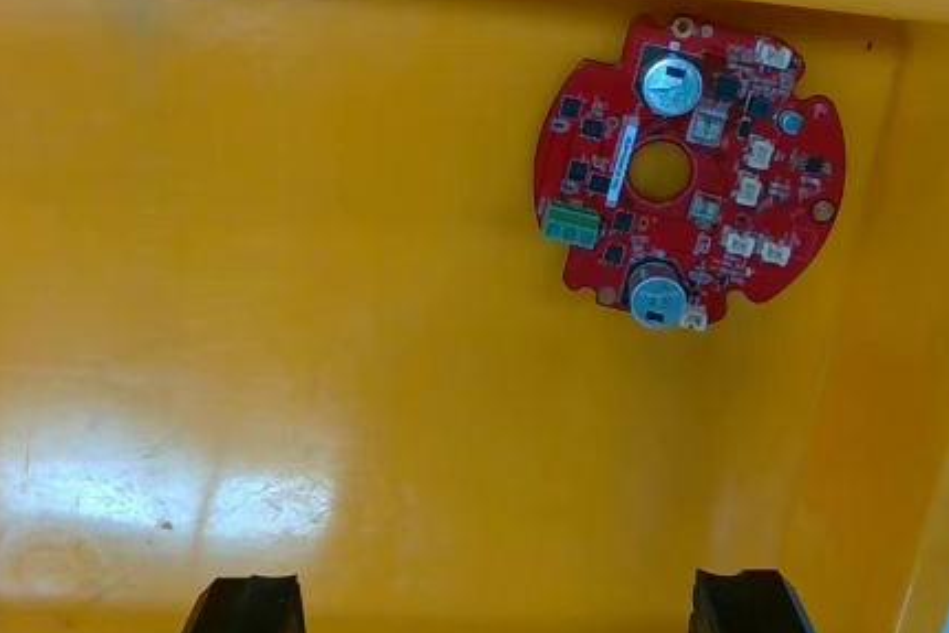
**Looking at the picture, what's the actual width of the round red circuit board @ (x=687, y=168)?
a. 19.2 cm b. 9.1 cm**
b

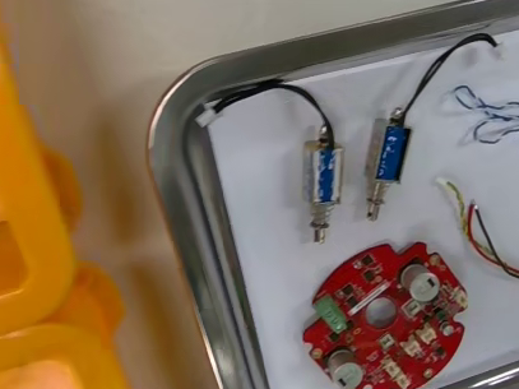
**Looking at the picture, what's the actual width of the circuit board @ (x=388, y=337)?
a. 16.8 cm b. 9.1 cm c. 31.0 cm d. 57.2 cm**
b

